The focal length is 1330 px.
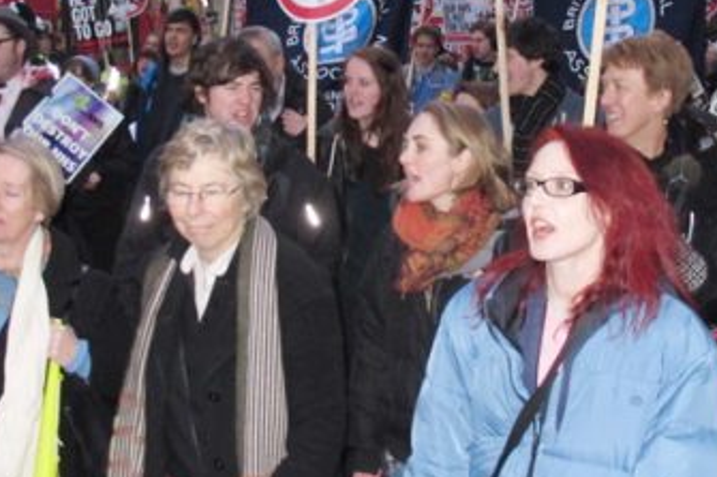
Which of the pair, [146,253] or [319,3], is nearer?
[146,253]

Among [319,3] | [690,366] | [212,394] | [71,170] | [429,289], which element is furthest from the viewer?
[319,3]

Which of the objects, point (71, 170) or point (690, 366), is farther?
point (71, 170)

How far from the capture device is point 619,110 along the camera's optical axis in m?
4.11

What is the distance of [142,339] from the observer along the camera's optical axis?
328cm

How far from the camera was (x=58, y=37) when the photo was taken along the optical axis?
20.6m

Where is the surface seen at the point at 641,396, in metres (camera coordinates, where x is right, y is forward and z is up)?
(0.49, 2.32, -0.28)

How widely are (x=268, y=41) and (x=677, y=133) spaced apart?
2.41m

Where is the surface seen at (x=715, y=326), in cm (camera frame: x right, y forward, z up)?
(106, 393, -26)

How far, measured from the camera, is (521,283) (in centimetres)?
258

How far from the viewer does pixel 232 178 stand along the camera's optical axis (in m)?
3.28

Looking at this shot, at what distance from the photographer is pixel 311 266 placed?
332 cm

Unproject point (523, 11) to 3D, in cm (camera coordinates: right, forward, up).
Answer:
(231, 1841, 317)

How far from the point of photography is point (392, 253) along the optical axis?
12.8 feet

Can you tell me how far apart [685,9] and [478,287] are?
647 cm

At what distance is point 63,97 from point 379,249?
228cm

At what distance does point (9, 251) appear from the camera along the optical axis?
3.53m

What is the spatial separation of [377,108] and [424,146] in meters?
1.94

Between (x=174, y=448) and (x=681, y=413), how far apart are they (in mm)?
1391

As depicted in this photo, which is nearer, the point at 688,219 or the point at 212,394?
the point at 212,394

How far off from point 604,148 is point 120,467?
1.46 meters

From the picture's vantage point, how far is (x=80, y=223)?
22.8 feet

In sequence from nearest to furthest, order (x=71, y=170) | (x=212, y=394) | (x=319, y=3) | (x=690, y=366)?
(x=690, y=366) → (x=212, y=394) → (x=71, y=170) → (x=319, y=3)
